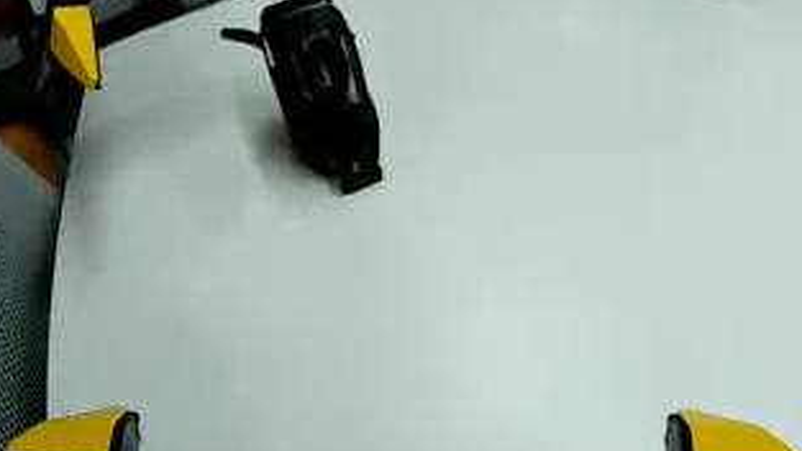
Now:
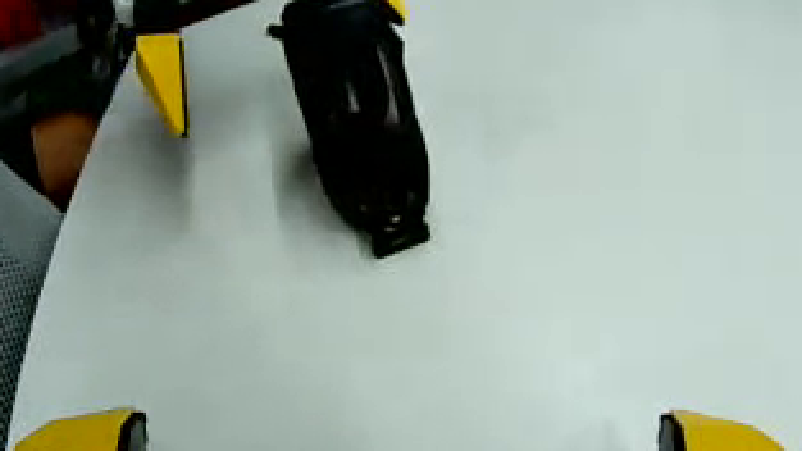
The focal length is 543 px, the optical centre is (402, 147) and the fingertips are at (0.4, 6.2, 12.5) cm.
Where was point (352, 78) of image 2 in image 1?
[325, 61]
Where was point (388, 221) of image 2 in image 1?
[351, 169]
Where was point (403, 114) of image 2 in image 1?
[360, 91]
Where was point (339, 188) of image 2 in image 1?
[311, 149]
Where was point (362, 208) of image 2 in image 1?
[331, 162]
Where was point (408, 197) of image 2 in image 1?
[365, 152]
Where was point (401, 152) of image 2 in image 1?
[361, 118]
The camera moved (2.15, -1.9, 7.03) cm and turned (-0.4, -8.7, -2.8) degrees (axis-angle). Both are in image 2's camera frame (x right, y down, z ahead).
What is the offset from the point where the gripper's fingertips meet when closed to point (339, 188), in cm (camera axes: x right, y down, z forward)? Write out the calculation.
In image 1: (311, 149)
Lens distortion: small
Corrected for the turn = (311, 149) rotated by (0.4, 8.7, 2.8) degrees = (394, 143)
Disparity in x = 394 - 339 = 55 px
Pixels from centre = 394 - 402 = -8 px
Depth = (focal length · move right - pixels from centre · move ahead) / disparity = (543 · 2.15 - (-8) · 7.03) / 55 = (1167.45 - (-56.24)) / 55 = 1223.69 / 55 = 22.2 cm
Right of the camera = (x - centre x) · depth / focal length = (339 - 402) · 22.2 / 543 = -2.6 cm
Down from the camera = (y - centre y) · depth / focal length = (188 - 147) · 22.2 / 543 = 1.7 cm
Offset = (right, down, depth) - fingertips = (-2.6, 1.7, 22.2) - (0.4, 6.2, 12.5) = (-3.0, -4.5, 9.7) cm
Is that point where the fingertips would close? no
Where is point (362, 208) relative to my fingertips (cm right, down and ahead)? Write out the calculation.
In image 1: (331, 162)
Lens distortion: small
Corrected for the turn = (331, 162) rotated by (0.4, 8.7, 2.8) degrees = (413, 157)
Disparity in x = 413 - 362 = 51 px
Pixels from centre = 413 - 402 = 11 px
Depth = (focal length · move right - pixels from centre · move ahead) / disparity = (543 · 2.15 - 11 · 7.03) / 51 = (1167.45 - 77.33) / 51 = 1090.12 / 51 = 21.4 cm
Right of the camera = (x - centre x) · depth / focal length = (362 - 402) · 21.4 / 543 = -1.6 cm
Down from the camera = (y - centre y) · depth / focal length = (208 - 147) · 21.4 / 543 = 2.4 cm
Offset = (right, down, depth) - fingertips = (-1.6, 2.4, 21.4) - (0.4, 6.2, 12.5) = (-2.0, -3.8, 8.9) cm
Is that point where the fingertips would close? no
